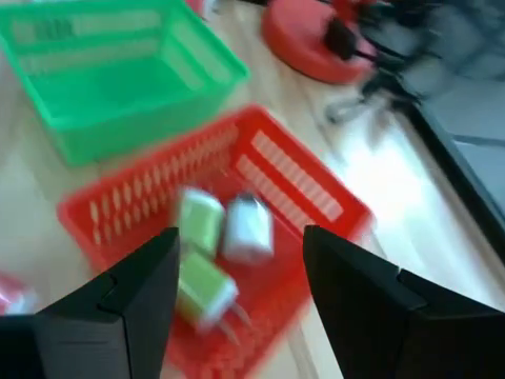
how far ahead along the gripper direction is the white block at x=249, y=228 9.3 cm
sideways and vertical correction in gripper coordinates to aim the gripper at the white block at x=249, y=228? 0.8 cm right and 4.1 cm down
